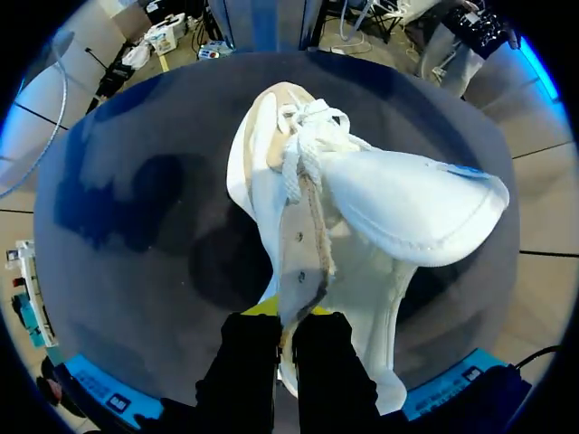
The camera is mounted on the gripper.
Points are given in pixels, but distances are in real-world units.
How far is it from the spot at [380, 74] over to the spot at [160, 325]? Roughly is fine. Say it as you would aloud. Fifty-three centimetres
So how far away from us is the spot at [237, 236] in this picture? Roughly is fine. Say it as you would aloud. Twenty-one centimetres
What distance is the spot at [418, 358] from the camera at? Roughly is fine. Say it as you would aloud. Twenty-one centimetres
Camera-to-spot at [159, 262] range? Roughly is fine. Say it as you would aloud. Twenty-one centimetres
Compute the depth of the spot at [160, 325] in camera coordinates. Roughly is fine. Say it as you would aloud. Twenty centimetres
How far is the spot at [424, 118] from the spot at [237, 236]? Roughly is fine. Say it as you would aloud. Thirty-five centimetres
How far is the spot at [142, 307] located from the spot at [418, 358]? Roughly is fine. Say it as you would aloud. Forty-six centimetres
